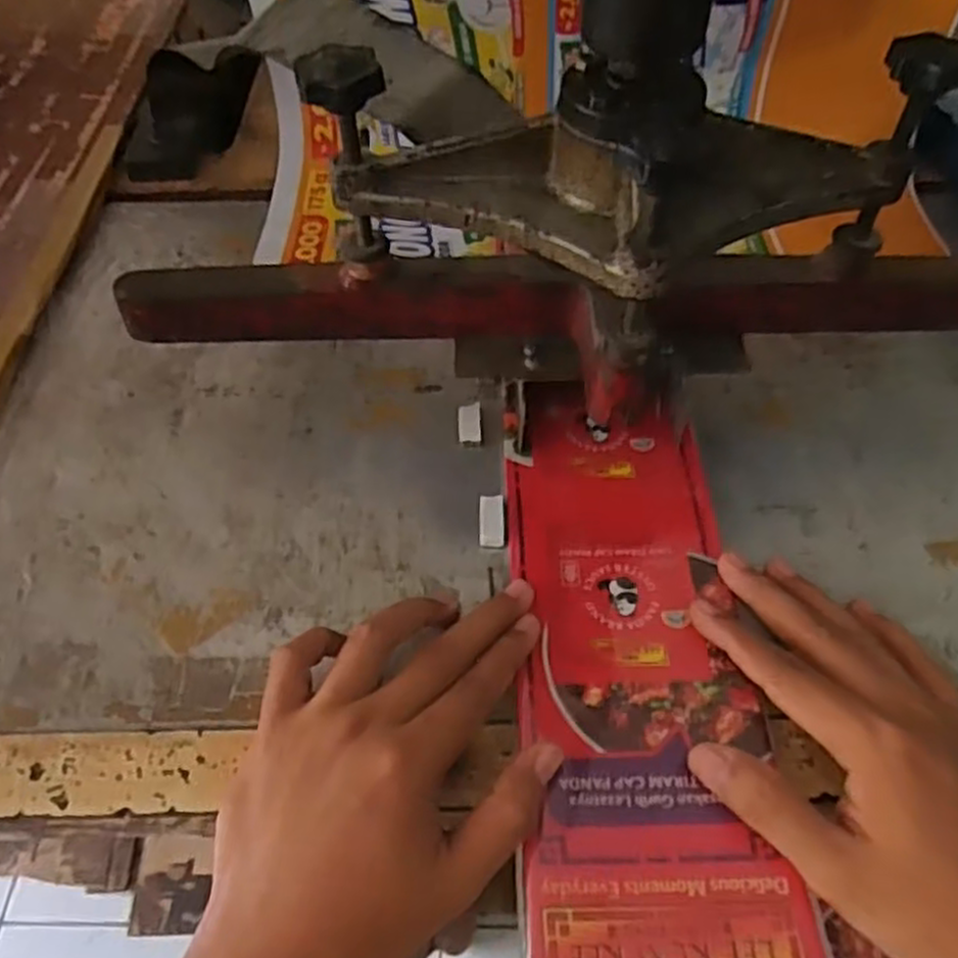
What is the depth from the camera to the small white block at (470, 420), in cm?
43.9
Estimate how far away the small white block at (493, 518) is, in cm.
39.7
